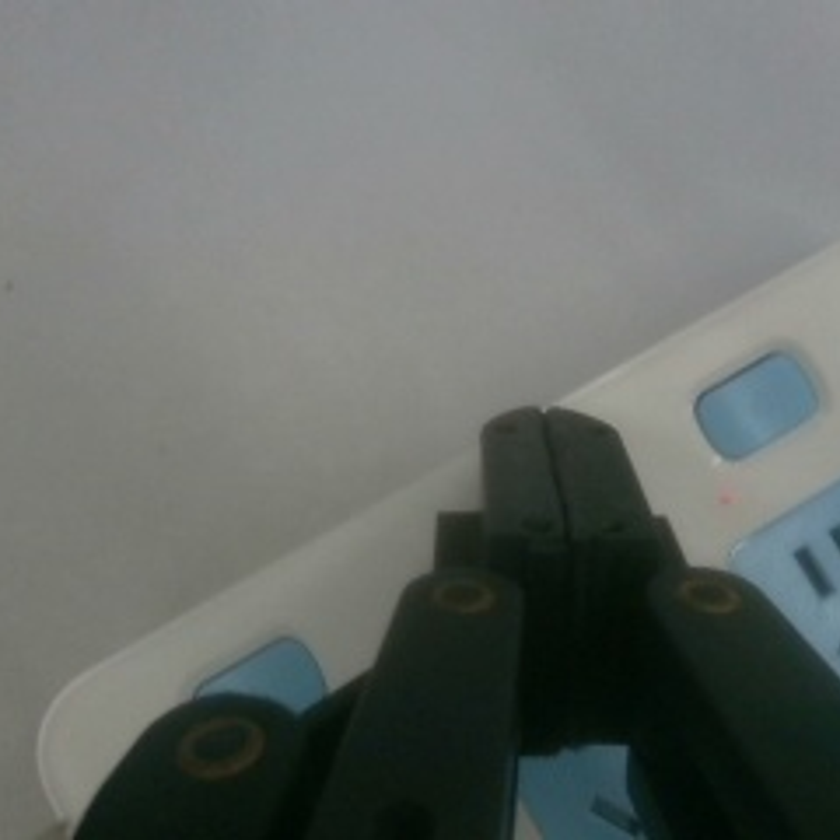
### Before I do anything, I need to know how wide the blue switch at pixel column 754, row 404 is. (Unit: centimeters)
approx. 1.1 cm

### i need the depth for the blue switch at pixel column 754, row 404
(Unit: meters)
approx. 0.114 m

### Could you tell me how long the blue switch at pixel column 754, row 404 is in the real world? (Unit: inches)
approx. 0.7 in

